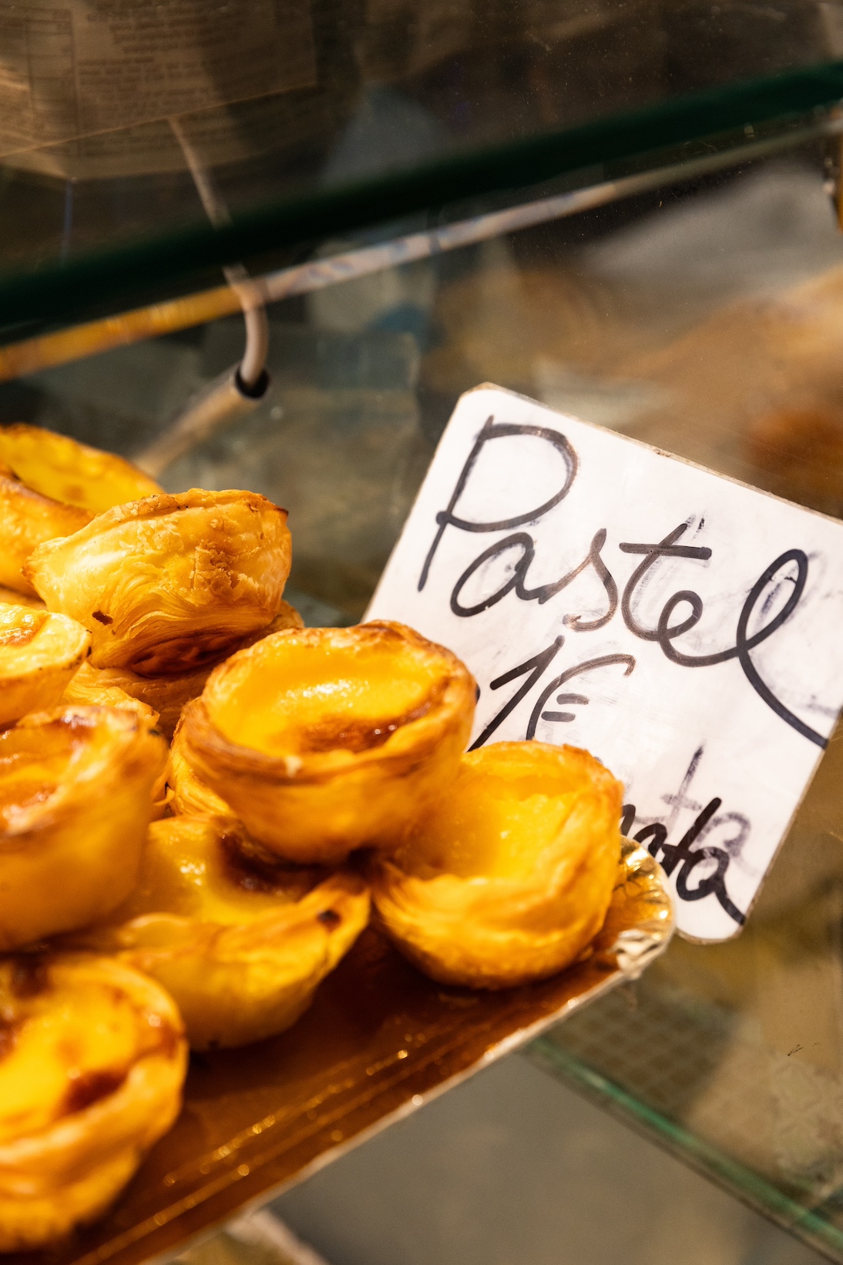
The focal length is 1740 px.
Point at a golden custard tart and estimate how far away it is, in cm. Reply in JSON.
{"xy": [230, 929], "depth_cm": 42.4}
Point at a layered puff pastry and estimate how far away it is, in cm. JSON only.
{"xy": [332, 736], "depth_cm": 45.6}
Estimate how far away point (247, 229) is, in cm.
37.2
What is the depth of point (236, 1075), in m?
0.436
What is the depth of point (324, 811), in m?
0.432
